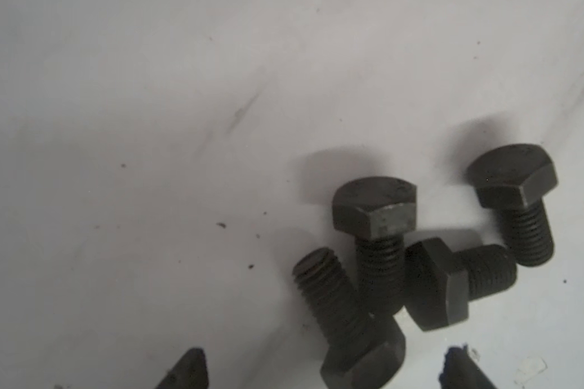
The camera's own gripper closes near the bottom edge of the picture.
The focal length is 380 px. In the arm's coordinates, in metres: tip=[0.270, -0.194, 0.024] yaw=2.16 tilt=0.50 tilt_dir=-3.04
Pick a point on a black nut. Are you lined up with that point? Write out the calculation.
Black nut: at (510, 175)
Spot straight below the gripper: (316, 357)
Offset right in the picture ≈ 0.054 m
Offset up in the picture ≈ 0.046 m
Picture right, in the arm's axes = (cos(yaw), sin(yaw)) = (cos(2.16), sin(2.16)) = (-0.556, 0.831)
Picture up, in the arm's axes = (-sin(yaw), cos(yaw)) = (-0.831, -0.556)
Move = offset right · picture right + offset up · picture up = 0.054 · (-0.556, 0.831) + 0.046 · (-0.831, -0.556) = (-0.068, 0.019) m
Target = tip + move = (0.270, -0.194) + (-0.068, 0.019) = (0.202, -0.175) m
Length of the move = √((-0.068)² + 0.019²) = 0.071 m
Lined up (within 0.02 m)? 0.071 ≥ 0.02, so no
